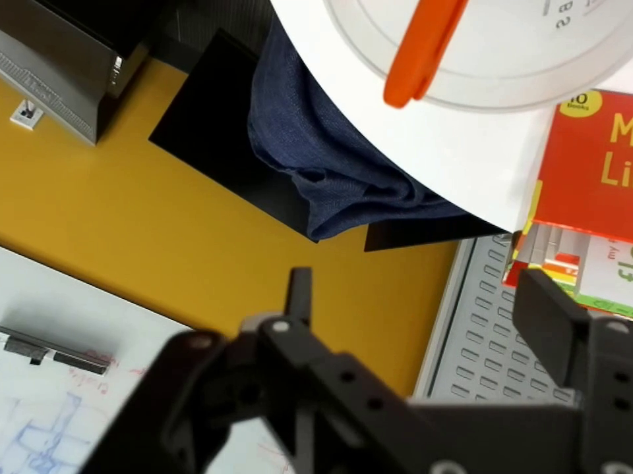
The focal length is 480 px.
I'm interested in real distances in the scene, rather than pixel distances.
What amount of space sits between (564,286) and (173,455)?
0.991ft

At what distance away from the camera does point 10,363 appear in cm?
132.5

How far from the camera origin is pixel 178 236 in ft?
5.003

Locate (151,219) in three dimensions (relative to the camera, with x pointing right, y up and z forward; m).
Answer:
(-0.514, 0.055, 1.523)

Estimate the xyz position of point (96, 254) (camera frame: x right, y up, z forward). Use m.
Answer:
(-0.656, -0.052, 1.457)

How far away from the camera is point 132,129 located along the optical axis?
1.592 meters

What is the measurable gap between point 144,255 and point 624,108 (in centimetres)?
140.5

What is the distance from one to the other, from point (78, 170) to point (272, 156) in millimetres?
1053

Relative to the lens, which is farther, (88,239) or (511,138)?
(88,239)

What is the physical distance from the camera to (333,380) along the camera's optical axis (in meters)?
0.093

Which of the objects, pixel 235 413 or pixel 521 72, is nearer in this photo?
pixel 235 413

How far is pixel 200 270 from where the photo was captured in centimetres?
151.2

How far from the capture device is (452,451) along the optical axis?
0.073m

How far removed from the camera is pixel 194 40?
1634 millimetres

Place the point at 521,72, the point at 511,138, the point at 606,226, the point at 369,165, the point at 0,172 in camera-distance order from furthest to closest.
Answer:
1. the point at 0,172
2. the point at 369,165
3. the point at 511,138
4. the point at 606,226
5. the point at 521,72

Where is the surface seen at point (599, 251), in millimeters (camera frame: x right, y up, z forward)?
(152, -8, 260)

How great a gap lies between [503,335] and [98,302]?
1155mm

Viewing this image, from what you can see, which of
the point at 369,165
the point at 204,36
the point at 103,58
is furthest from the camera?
the point at 204,36

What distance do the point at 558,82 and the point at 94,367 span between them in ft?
4.699

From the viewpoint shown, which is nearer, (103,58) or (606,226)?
(606,226)

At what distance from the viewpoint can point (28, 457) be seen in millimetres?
1289

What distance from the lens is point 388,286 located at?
5.210 feet

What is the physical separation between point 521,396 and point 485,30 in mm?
1297
